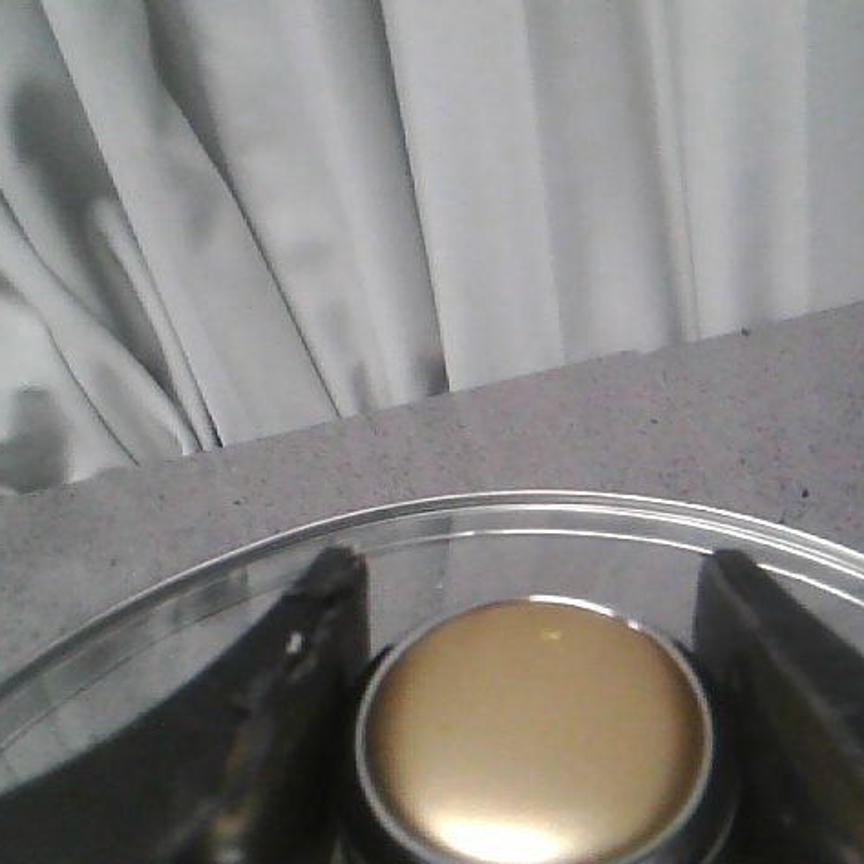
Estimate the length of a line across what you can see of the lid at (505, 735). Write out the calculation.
Real size ≈ 3.4 cm
Endpoints: (358, 735), (711, 735)
Apparent size = 711 - 358 = 353 px
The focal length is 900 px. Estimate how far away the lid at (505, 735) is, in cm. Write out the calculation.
Depth = focal length × real size / apparent size = 900 × 3.4 / 353 = 8.7 cm
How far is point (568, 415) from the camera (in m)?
0.56
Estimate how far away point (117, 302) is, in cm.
57.2
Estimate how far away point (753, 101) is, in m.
0.55
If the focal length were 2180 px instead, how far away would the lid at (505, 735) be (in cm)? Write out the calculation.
Depth = focal length × real size / apparent size = 2180 × 3.4 / 353 = 21.0 cm
